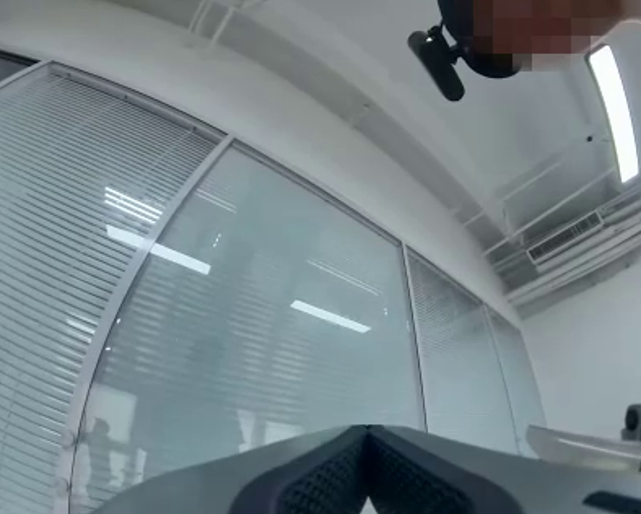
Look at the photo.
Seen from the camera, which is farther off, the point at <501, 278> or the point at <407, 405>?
point at <501, 278>
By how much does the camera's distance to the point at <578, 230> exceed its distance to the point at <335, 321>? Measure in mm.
1083
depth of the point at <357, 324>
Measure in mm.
952
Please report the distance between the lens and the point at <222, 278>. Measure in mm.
771
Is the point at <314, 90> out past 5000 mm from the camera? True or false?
False
